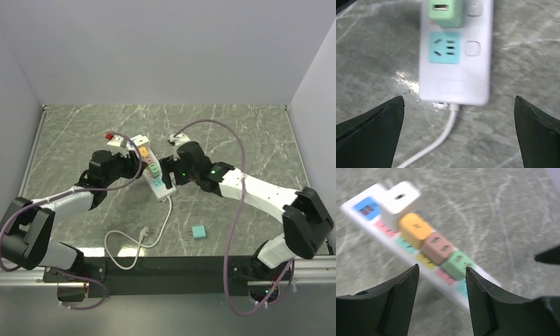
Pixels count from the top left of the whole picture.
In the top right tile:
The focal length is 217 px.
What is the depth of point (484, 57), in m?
0.229
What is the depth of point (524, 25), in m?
0.250
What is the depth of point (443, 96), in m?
0.238
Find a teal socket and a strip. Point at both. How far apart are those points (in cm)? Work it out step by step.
Teal socket: pixel (444, 48), depth ~ 23.5 cm
Strip: pixel (455, 85), depth ~ 23.5 cm
Difference in the image plane ~ 4.2 cm
Depth difference = 23.5 - 23.5 = 0.0 cm
Straight-line distance = sqrt(difference in the image plane**2 + depth difference**2) = sqrt(4.2**2 + 0.0**2) = 4.2 cm
